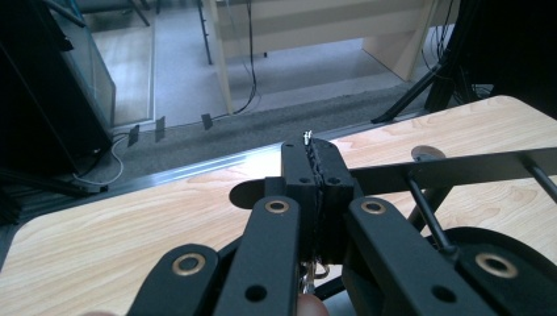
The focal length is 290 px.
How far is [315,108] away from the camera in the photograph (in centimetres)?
170.2

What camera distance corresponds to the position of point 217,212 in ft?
1.167

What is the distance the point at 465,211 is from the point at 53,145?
1331mm

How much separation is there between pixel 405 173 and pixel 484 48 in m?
1.508

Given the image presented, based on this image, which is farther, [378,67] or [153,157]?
[378,67]

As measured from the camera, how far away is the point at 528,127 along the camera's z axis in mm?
470

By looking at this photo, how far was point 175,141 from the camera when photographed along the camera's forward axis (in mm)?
1483

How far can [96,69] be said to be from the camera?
1.444m

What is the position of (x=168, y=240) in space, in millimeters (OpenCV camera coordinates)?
(-127, 95, 329)

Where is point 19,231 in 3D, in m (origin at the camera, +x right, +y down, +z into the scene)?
(-0.313, 0.088, 0.341)

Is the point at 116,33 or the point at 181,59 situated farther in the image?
the point at 116,33

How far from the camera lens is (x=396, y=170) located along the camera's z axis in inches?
5.56

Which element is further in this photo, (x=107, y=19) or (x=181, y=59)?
(x=107, y=19)

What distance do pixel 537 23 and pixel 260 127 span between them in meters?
1.275

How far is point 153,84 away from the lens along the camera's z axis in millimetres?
1908

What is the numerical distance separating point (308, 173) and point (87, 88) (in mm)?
1403

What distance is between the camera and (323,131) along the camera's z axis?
5.087 ft

